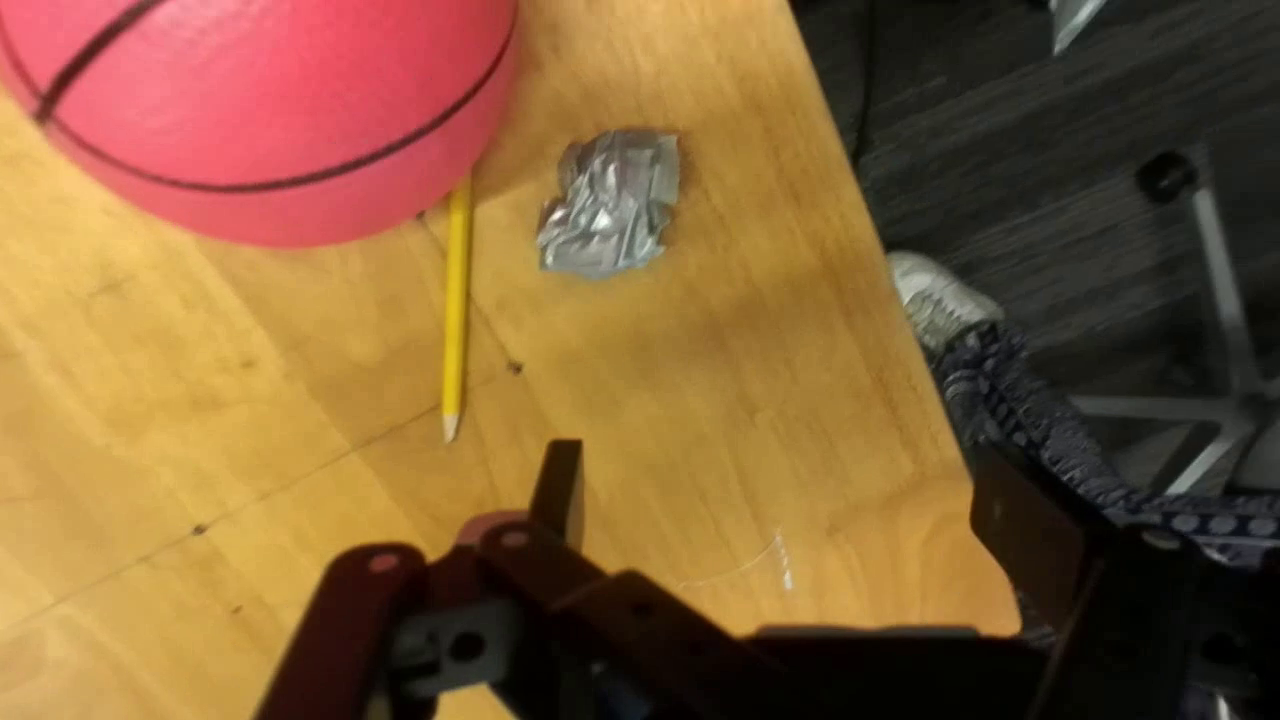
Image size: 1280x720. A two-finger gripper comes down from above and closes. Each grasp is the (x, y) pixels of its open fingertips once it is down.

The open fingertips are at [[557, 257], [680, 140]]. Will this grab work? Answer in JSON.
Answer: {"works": false, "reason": "finger_hits_object"}

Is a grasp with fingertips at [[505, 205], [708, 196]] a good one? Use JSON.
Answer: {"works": true}

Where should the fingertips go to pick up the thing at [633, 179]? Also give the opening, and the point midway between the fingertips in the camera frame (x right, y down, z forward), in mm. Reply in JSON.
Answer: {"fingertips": [[510, 191], [705, 211]], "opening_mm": 69, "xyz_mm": [-12, -58, 260]}

